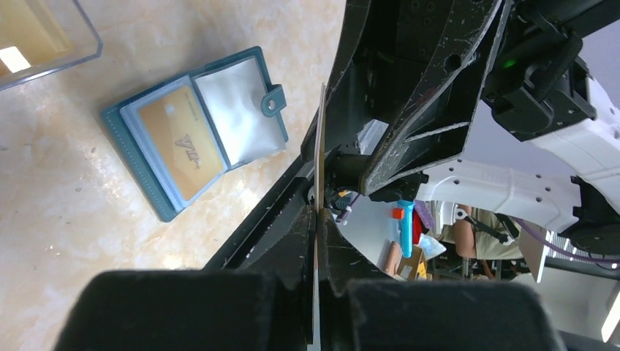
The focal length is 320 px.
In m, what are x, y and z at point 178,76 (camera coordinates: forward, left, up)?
(0.265, 0.116, 0.084)

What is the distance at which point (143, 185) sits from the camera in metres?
0.248

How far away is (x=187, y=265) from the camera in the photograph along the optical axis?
0.297 m

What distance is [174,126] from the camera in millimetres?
257

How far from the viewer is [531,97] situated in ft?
0.810

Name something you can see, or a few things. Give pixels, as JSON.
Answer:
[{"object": "card", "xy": [320, 146]}]

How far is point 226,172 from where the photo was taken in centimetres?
32.1

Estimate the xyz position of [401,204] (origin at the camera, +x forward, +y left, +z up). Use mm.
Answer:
(904, -247, -82)

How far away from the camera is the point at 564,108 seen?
25.9cm

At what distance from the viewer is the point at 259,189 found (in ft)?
1.242

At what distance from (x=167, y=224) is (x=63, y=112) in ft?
0.379

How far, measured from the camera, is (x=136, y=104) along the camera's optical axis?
22.8 cm

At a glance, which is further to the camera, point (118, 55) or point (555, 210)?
point (555, 210)

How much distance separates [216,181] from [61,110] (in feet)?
0.468

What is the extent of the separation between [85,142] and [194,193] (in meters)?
0.091

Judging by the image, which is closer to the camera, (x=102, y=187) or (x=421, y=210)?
(x=102, y=187)

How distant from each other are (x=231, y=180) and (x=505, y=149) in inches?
24.61

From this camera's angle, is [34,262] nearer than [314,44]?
Yes
